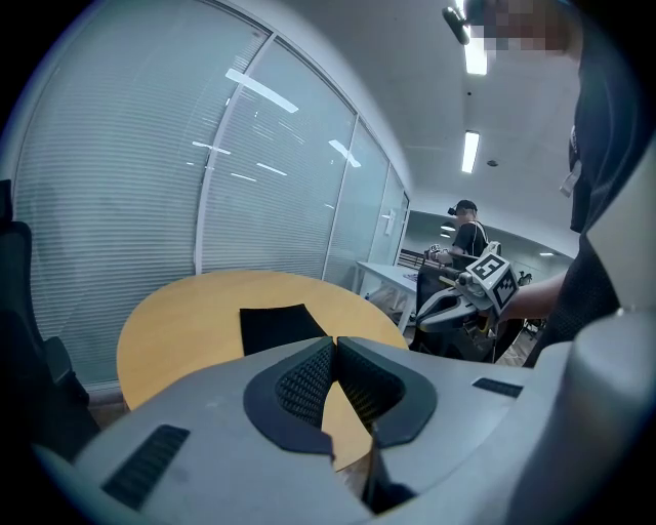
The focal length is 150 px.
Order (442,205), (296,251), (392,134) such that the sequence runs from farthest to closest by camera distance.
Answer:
(442,205), (392,134), (296,251)

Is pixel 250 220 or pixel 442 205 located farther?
pixel 442 205

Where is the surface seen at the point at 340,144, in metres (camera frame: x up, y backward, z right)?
(1.087, -1.229, 0.103)

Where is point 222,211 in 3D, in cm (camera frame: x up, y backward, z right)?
(26.8, -71.6, -57.3)

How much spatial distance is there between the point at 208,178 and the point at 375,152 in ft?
6.472

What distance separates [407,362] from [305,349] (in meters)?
0.058

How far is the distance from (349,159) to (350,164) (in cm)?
5.5

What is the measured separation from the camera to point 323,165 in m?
1.160

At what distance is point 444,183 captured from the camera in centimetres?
326.6

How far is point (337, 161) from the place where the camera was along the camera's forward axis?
1271 millimetres

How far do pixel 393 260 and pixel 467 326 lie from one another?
3.972 meters

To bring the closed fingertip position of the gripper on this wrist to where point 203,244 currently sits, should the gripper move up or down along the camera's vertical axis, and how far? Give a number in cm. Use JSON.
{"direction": "up", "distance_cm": 14.3}

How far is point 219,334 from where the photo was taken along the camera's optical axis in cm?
35.0

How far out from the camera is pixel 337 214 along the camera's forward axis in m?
1.502

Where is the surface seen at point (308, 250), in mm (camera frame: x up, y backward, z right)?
(93, -1321, -186)

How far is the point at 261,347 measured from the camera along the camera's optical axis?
0.351 metres

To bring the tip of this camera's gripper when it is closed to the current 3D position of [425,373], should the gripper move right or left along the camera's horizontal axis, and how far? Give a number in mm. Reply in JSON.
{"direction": "right", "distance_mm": 33}

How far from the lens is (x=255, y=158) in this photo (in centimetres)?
74.8

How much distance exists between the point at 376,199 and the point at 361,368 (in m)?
2.373

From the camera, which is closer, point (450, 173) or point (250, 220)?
point (250, 220)

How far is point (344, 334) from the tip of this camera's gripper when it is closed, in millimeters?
425

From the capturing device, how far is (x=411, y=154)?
280.9 centimetres

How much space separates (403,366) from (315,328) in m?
0.462

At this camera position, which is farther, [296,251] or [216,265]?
[296,251]

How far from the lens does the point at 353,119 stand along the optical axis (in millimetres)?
1244

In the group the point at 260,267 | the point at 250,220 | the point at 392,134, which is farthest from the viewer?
the point at 392,134

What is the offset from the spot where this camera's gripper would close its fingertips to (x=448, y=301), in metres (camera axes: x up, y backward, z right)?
(-0.029, -0.153, 0.232)
